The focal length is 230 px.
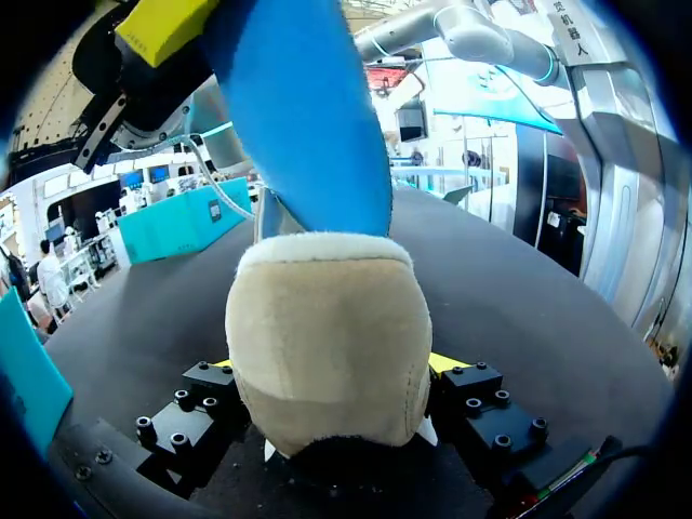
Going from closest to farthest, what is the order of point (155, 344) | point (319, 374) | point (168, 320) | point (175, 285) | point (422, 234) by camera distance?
1. point (319, 374)
2. point (155, 344)
3. point (168, 320)
4. point (175, 285)
5. point (422, 234)

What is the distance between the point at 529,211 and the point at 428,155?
3.65 meters

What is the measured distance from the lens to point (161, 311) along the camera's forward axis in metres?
0.23

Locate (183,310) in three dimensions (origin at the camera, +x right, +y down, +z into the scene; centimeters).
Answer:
(-20.5, 5.9, 23.5)

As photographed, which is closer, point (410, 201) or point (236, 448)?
point (236, 448)

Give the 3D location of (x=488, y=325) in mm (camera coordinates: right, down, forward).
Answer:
(128, 54, 169)

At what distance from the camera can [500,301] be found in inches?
7.71

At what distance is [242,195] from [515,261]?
0.75 meters

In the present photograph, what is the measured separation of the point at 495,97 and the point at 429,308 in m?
1.48

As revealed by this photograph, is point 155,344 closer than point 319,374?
No

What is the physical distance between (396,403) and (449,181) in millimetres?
4079

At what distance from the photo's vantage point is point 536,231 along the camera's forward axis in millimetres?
1423

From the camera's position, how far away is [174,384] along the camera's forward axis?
0.13m

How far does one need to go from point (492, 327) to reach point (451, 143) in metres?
4.50

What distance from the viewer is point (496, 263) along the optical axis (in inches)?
10.50

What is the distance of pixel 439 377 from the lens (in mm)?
76

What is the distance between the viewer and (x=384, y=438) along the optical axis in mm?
52

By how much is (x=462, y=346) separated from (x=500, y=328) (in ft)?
0.15

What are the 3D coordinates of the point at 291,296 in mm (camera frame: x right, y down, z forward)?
(-12, 8, 53)

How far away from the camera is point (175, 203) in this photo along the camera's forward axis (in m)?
0.39

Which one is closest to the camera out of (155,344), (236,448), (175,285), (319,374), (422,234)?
(319,374)

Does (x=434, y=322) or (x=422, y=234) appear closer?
(x=434, y=322)

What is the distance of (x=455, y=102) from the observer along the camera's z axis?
3.206ft
